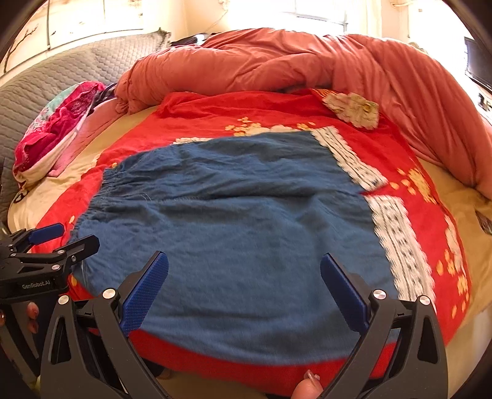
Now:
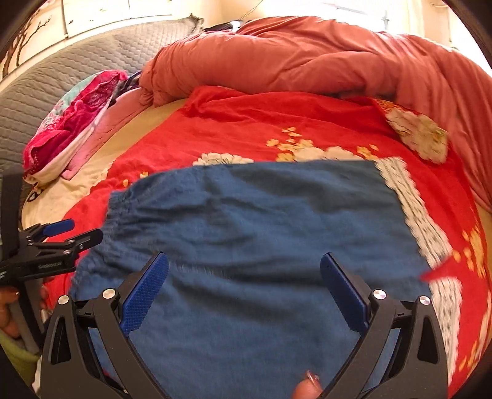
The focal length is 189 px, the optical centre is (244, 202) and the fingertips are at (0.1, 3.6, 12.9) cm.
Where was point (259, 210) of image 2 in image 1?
[220, 163]
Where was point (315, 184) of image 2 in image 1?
[260, 144]
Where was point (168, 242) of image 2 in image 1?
[154, 187]
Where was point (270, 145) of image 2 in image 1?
[228, 129]
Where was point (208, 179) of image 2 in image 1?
[182, 151]
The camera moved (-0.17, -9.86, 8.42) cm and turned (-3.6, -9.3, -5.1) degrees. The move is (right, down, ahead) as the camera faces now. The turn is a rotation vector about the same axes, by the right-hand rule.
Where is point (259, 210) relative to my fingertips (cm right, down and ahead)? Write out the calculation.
In image 1: (220, 163)
Lens distortion: small
Corrected for the turn = (220, 163) rotated by (3.6, 9.3, 5.1) degrees = (255, 150)
Parallax in y = 150 - 210 = -60 px
Pixels from centre = 150 - 202 = -52 px
Depth = (focal length × move down - pixels from centre × move ahead) / parallax = (189 × (-9.86) - (-52) × 8.42) / (-60) = (-1863.54 - (-437.84)) / (-60) = -1425.7 / (-60) = 23.8 cm
Right of the camera = (x - centre x) × depth / focal length = (259 - 244) × 23.8 / 189 = 1.9 cm
Down from the camera = (y - centre y) × depth / focal length = (210 - 202) × 23.8 / 189 = 1.0 cm
Offset = (right, down, depth) - fingertips = (1.9, 1.0, 23.8) - (0.1, 3.6, 12.9) = (1.8, -2.6, 10.9) cm
Would closing now pinch that exact spot? no
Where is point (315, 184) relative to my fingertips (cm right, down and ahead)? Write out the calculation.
In image 1: (260, 144)
Lens distortion: small
Corrected for the turn = (260, 144) rotated by (3.6, 9.3, 5.1) degrees = (298, 132)
Parallax in y = 132 - 184 = -52 px
Pixels from centre = 132 - 202 = -70 px
Depth = (focal length × move down - pixels from centre × move ahead) / parallax = (189 × (-9.86) - (-70) × 8.42) / (-52) = (-1863.54 - (-589.4)) / (-52) = -1274.14 / (-52) = 24.5 cm
Right of the camera ≈ 9.7 cm
Down from the camera ≈ -2.4 cm
Offset = (right, down, depth) - fingertips = (9.7, -2.4, 24.5) - (0.1, 3.6, 12.9) = (9.6, -6.0, 11.6) cm
Would closing now pinch that exact spot? no
